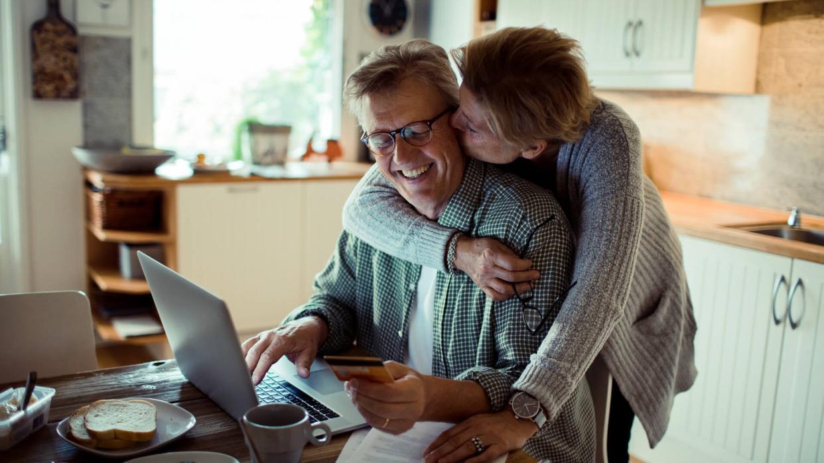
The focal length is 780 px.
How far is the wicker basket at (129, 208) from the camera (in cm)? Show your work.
Endpoints: (87, 207), (163, 212)
True size ≈ 34.6 cm
Size in pixels = √((163 − 87)² + (212 − 207)²) = 76 px
Depth = focal length × true size / size in pixels = 780 × 34.6 / 76 = 355.1 cm
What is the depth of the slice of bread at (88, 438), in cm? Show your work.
Endpoints: (78, 408), (118, 449)
True size ≈ 8.8 cm
Size in pixels = √((118 − 78)² + (449 − 408)²) = 57 px
Depth = focal length × true size / size in pixels = 780 × 8.8 / 57 = 120.4 cm
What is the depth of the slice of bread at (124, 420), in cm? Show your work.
Endpoints: (84, 419), (156, 419)
True size ≈ 11.3 cm
Size in pixels = 156 − 84 = 72 px
Depth = focal length × true size / size in pixels = 780 × 11.3 / 72 = 122.4 cm
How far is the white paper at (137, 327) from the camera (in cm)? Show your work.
Endpoints: (113, 329), (160, 323)
True size ≈ 21.9 cm
Size in pixels = √((160 − 113)² + (329 − 323)²) = 47 px
Depth = focal length × true size / size in pixels = 780 × 21.9 / 47 = 363.4 cm
